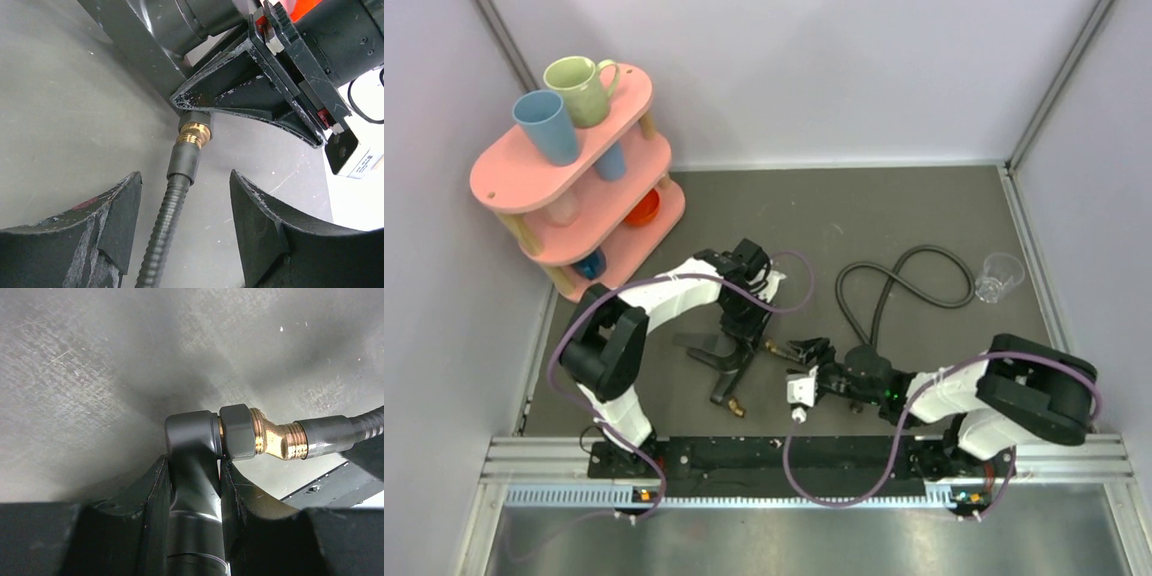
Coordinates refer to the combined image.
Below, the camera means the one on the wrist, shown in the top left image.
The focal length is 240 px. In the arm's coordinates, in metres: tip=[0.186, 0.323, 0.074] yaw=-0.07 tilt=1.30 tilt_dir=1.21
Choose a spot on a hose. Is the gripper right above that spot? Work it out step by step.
Hose: pixel (165, 228)
Spot straight below the gripper: (171, 180)
Error right in the picture ≈ -0.009 m
Error up in the picture ≈ -0.031 m
Picture right, in the arm's axes = (cos(yaw), sin(yaw)) = (cos(-0.07), sin(-0.07)) = (0.998, -0.070)
Picture up, in the arm's axes = (-sin(yaw), cos(yaw)) = (0.070, 0.998)
Move = error right * picture right + error up * picture up = -0.009 * (0.998, -0.070) + (-0.031) * (0.070, 0.998) = (-0.011, -0.030) m
New position = tip + move = (0.186, 0.323) + (-0.011, -0.030) = (0.175, 0.293) m
Length of the move = sqrt((-0.011)^2 + (-0.030)^2) = 0.032 m
Lined up (within 0.02 m)? 0.032 >= 0.02, so no
